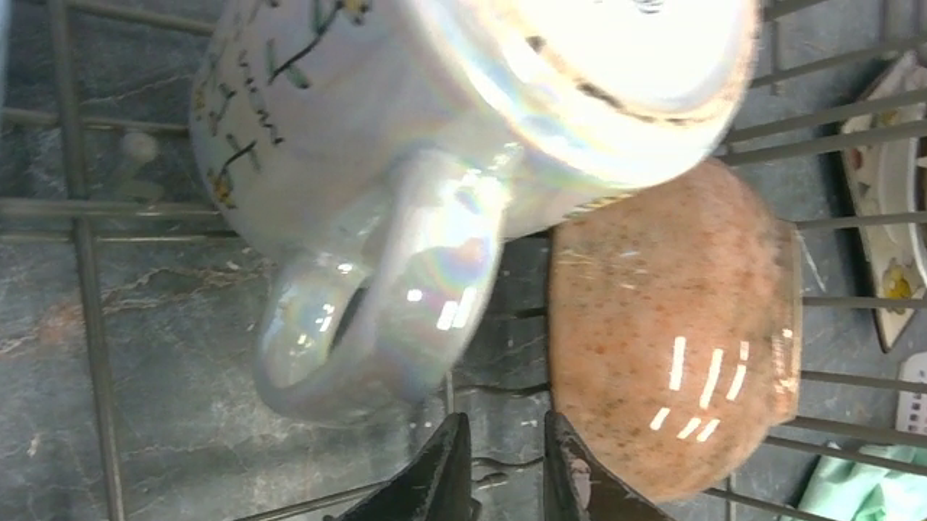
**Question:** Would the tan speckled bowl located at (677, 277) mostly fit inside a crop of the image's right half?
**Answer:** Yes.

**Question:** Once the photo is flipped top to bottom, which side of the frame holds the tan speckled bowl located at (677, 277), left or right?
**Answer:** Right.

